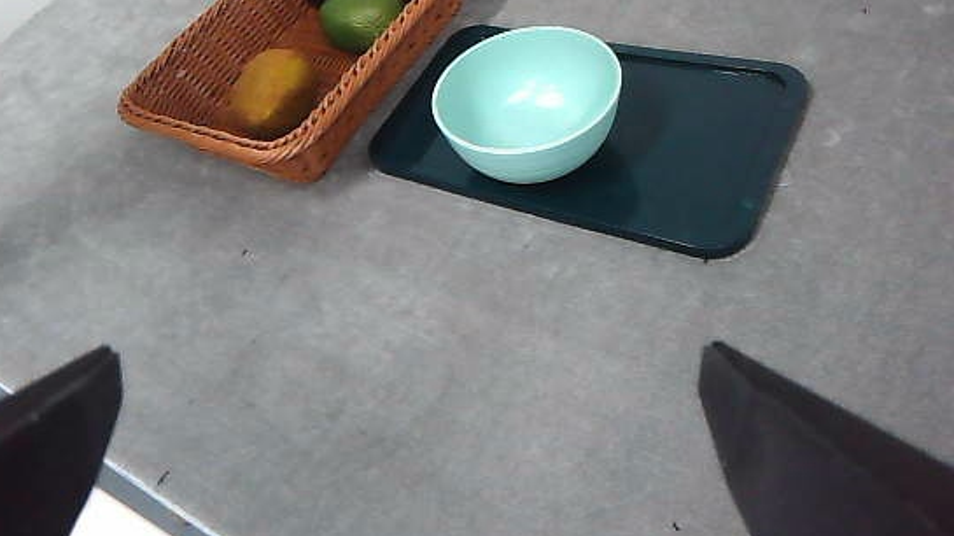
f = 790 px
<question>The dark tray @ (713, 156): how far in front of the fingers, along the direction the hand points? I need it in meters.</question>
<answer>0.358</answer>
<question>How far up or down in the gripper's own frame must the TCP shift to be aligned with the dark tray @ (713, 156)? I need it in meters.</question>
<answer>down 0.092</answer>
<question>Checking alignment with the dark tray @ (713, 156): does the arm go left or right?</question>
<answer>right</answer>
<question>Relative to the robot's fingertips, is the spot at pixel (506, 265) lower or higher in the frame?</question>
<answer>higher</answer>
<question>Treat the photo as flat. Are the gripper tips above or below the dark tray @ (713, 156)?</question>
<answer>below</answer>
